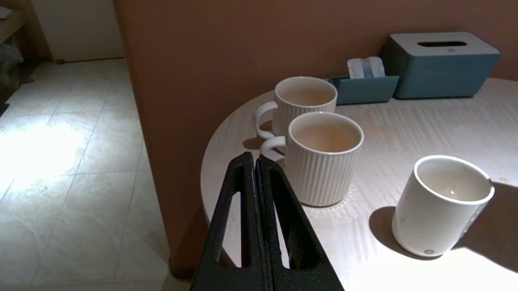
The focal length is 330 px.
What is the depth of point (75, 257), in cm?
121.8
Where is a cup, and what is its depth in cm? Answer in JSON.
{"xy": [442, 205], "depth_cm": 32.8}
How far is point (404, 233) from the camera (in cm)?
38.3
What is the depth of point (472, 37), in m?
0.644
